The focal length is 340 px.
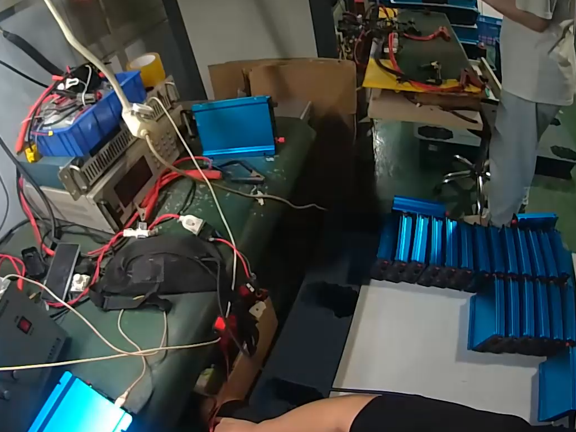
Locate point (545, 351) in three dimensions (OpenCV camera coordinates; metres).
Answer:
(0.969, 0.497, 0.924)

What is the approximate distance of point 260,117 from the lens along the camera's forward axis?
89.7 cm

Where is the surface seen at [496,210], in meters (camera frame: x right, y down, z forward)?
(0.947, -0.019, 1.339)

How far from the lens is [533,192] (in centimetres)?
165.8

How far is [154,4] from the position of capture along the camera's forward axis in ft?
4.32

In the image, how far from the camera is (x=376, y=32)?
1.40 meters

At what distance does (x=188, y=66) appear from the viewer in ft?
5.01

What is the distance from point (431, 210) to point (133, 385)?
1.20 m

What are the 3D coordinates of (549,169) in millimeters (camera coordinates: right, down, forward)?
(1800, -298, 1811)

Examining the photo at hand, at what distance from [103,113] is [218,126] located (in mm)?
331

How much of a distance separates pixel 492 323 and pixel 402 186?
1.01 meters

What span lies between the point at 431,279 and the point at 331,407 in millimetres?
894

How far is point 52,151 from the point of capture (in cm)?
65.9

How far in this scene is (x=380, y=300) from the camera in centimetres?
124.0

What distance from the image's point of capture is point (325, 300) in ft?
4.30

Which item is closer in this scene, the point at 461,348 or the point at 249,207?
the point at 249,207

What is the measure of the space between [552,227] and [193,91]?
6.029 feet

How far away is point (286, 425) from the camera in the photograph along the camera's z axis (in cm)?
48.2

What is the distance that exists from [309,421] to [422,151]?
6.012ft
